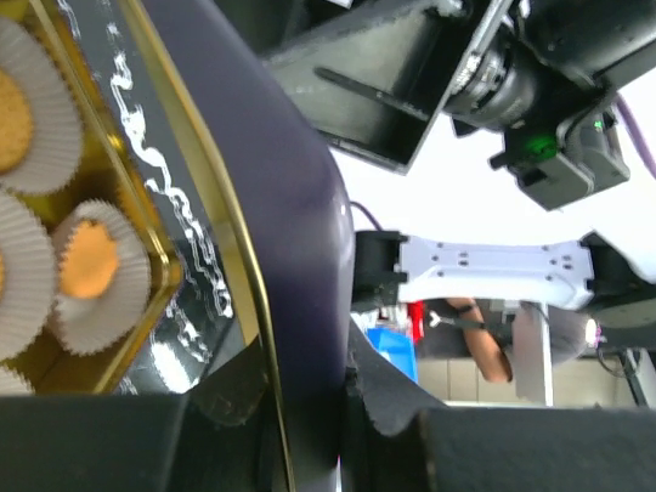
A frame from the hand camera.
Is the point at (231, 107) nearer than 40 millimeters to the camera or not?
no
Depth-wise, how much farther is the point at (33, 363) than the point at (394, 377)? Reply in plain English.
It's 131 millimeters farther away.
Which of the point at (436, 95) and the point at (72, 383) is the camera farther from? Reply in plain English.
The point at (72, 383) is the farther one.
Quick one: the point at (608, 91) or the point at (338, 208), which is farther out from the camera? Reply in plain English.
My answer is the point at (608, 91).
